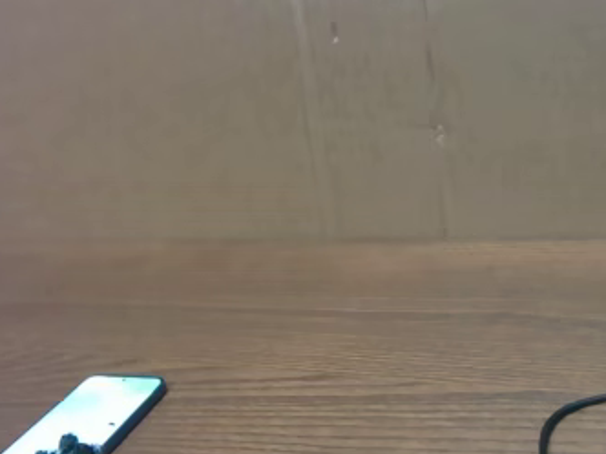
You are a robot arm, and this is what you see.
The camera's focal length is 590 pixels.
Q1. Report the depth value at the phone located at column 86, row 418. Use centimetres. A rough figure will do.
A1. It's roughly 45cm from the lens.

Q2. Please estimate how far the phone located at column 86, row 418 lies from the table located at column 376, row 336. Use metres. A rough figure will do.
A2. About 0.22m.

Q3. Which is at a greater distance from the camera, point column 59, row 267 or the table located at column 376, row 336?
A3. Point column 59, row 267, by depth.

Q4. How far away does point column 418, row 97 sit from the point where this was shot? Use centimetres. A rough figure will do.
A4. It's about 60cm away.

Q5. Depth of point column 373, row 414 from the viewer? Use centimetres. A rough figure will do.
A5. 39cm.

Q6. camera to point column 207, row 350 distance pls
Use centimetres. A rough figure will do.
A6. That's 52cm.

